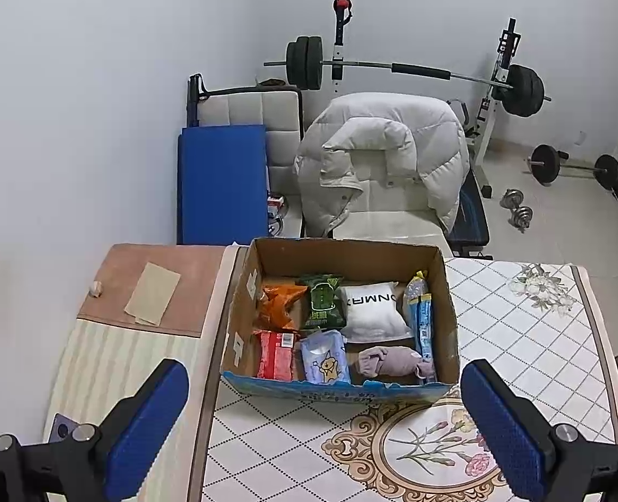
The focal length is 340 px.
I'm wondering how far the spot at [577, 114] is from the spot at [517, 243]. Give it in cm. approximately 137.5 centimetres
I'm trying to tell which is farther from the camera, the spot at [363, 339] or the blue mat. the blue mat
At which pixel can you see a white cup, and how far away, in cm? no white cup in view
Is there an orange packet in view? yep
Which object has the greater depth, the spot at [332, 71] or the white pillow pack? the spot at [332, 71]
